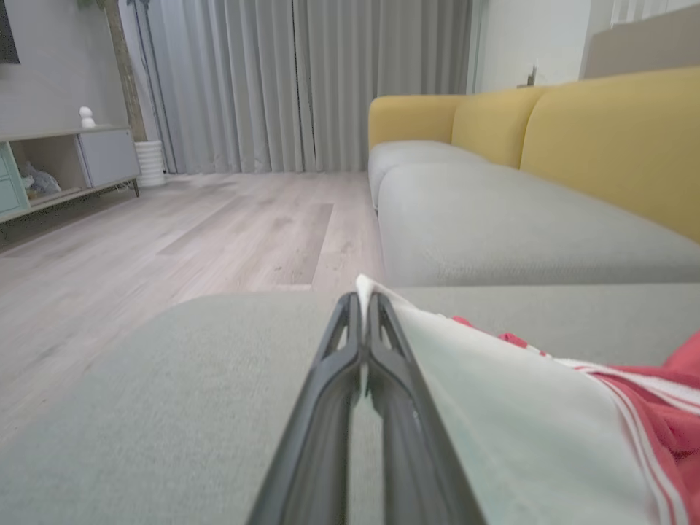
Operator: What's the range from the camera to the point at (389,89)?
Robot: ~3.40 m.
Operator: Quick one: the point at (33,308) nearer the lens than the point at (33,135)? Answer yes or no.
Robot: Yes.
Operator: How far is the point at (77,363) from where the picture was taken?
Robot: ~0.88 m.
Operator: depth from camera for the point at (698,79)
Robot: ~0.71 m.
Operator: Distance of the point at (318,79) from camera < 6.6 m? Answer yes or no.
Robot: Yes.
